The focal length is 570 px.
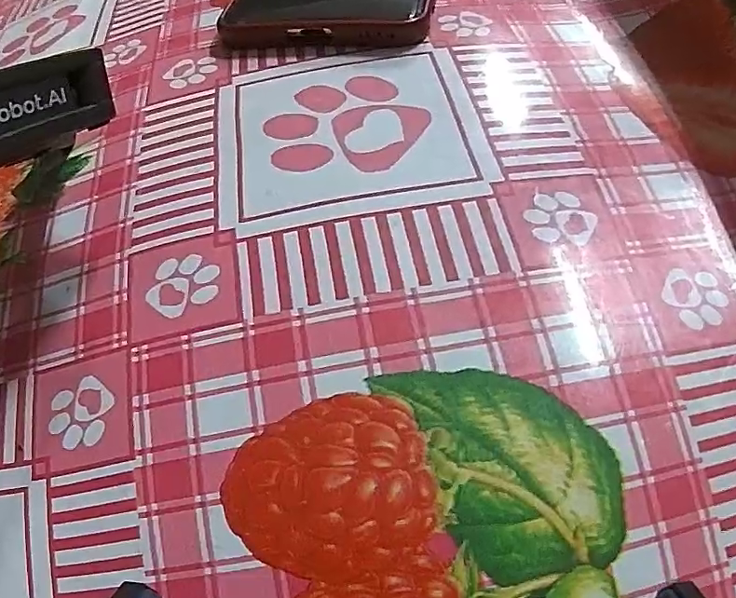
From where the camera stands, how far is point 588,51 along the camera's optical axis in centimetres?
22.3

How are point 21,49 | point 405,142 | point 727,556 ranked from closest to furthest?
point 727,556 < point 405,142 < point 21,49

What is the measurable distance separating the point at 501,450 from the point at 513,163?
10.0 cm

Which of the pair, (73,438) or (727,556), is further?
(73,438)

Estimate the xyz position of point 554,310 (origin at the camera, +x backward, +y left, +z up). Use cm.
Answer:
(-15.6, -5.2, -0.2)

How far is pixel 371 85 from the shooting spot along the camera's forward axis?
21.0 cm

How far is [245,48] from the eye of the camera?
0.228 metres

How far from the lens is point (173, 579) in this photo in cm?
12.1

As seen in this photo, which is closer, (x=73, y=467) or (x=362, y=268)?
(x=73, y=467)

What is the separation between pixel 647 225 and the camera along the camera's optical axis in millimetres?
172

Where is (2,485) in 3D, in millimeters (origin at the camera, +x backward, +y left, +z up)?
(-134, 106, -47)

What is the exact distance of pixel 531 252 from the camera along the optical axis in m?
0.167

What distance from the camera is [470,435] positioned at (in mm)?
137

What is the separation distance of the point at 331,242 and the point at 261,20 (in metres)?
0.120

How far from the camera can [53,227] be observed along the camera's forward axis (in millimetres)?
181

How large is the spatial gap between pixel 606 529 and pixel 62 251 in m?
0.185

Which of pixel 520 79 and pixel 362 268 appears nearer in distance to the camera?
pixel 362 268

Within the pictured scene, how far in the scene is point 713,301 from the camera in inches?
6.18

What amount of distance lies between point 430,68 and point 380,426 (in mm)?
147

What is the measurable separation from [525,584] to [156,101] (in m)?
0.214

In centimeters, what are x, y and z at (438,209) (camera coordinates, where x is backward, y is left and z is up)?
(-17.6, -2.1, 2.8)

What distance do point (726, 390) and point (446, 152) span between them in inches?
4.59

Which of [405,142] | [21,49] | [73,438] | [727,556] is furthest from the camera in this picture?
[21,49]
